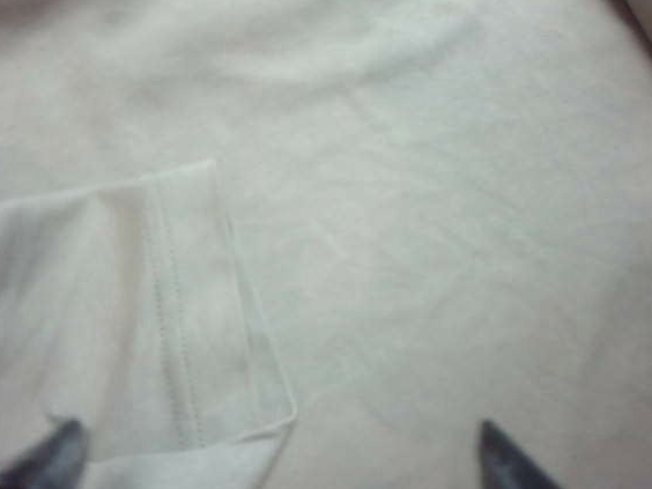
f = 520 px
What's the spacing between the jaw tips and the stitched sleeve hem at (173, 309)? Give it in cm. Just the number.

8

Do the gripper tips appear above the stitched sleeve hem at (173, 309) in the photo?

no

